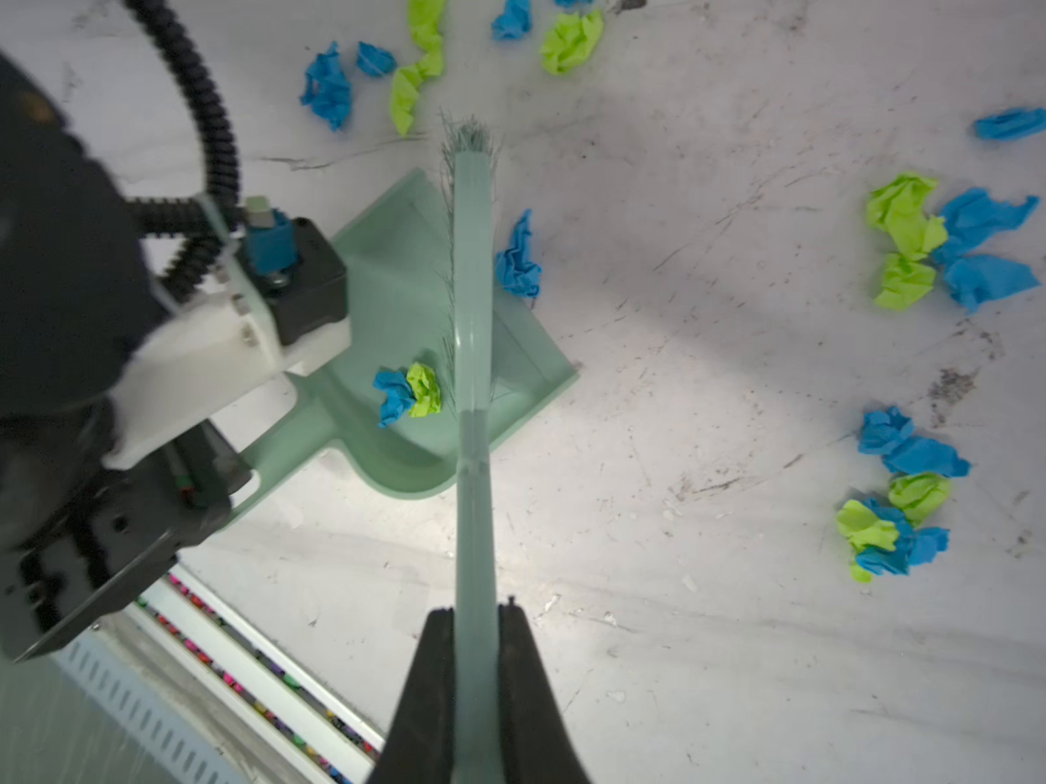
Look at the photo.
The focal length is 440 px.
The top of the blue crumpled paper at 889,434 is 15 millimetres above the floor.
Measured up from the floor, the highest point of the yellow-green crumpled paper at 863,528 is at 22 millimetres.
